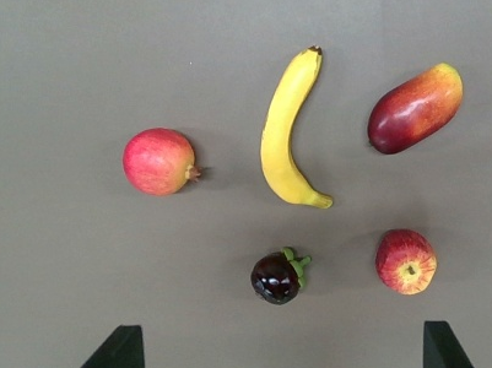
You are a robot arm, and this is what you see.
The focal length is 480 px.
width of the evenly red round fruit at pixel (158, 158) in scene (inches) = 3.0
camera depth of the banana (inches) = 21.5
Euclidean distance the apple at pixel (406, 263) to the banana at pixel (284, 177) (inches) = 6.6
